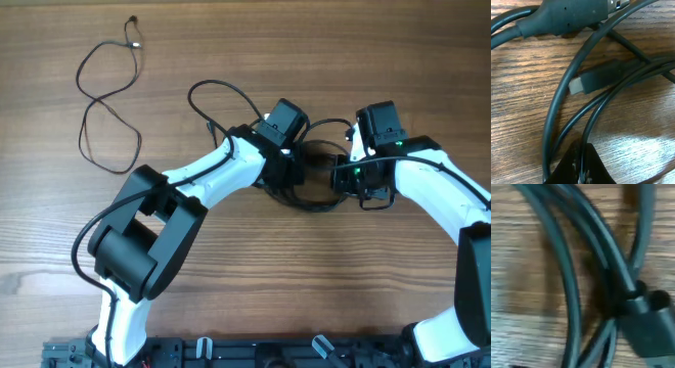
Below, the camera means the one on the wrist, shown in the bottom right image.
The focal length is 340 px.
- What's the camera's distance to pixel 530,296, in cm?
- 10.7 cm
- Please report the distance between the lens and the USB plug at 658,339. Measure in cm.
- 10.2 cm
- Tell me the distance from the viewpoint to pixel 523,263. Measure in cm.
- 10.3 cm
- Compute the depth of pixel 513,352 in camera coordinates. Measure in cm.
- 11.4 cm
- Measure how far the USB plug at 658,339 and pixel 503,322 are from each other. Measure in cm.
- 4.6 cm
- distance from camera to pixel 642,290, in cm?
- 9.8 cm
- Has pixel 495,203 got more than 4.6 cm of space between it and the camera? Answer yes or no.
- yes
